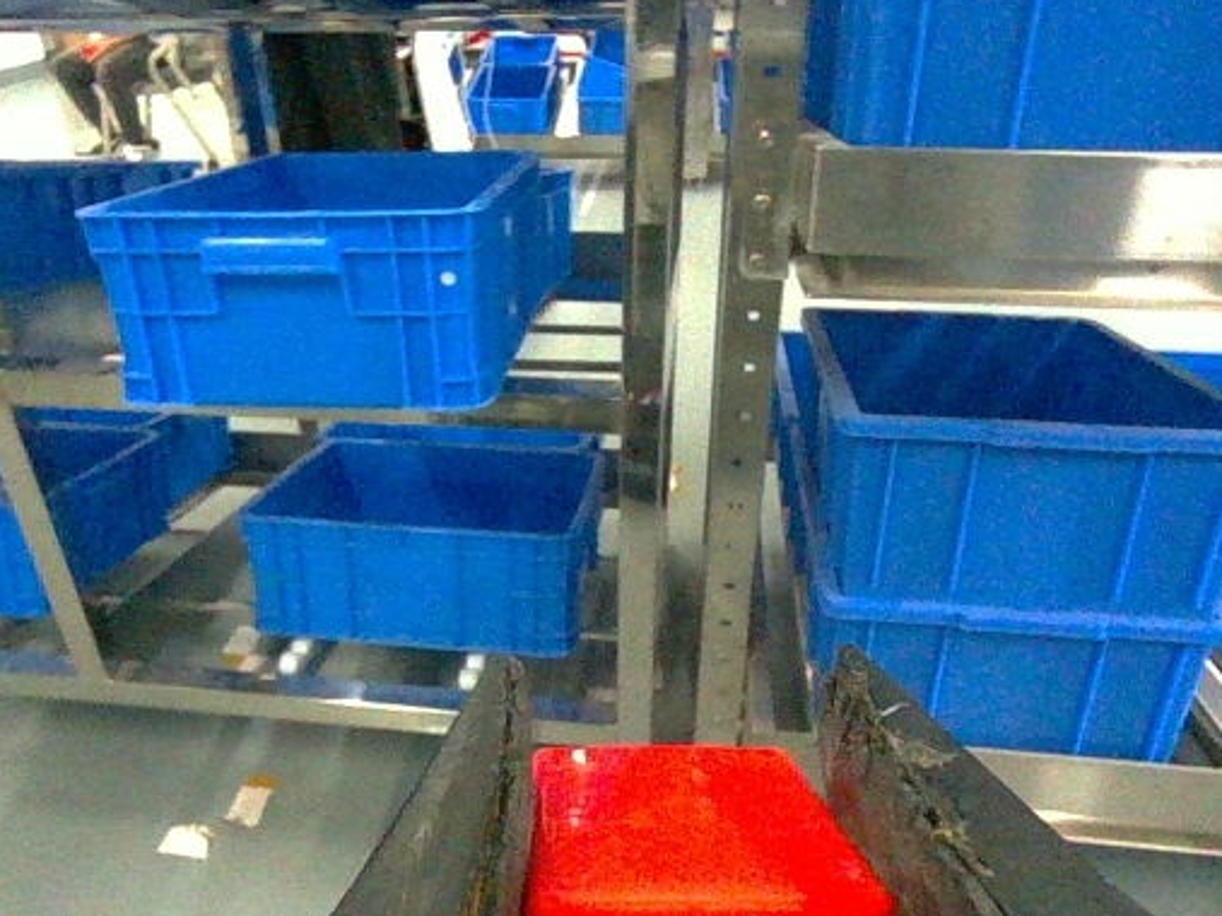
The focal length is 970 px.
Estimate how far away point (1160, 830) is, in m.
0.929
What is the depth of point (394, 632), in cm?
121.6
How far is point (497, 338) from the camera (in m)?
0.829
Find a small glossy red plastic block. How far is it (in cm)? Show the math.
Position in the image: (695, 888)
Opposite edges: (526, 895), (890, 895)
Size in pixels = 890 - 526 = 364 px
Real size ≈ 2.9 cm
Distance = focal length · real size / size in pixels = 970 · 2.9 / 364 = 7.7 cm
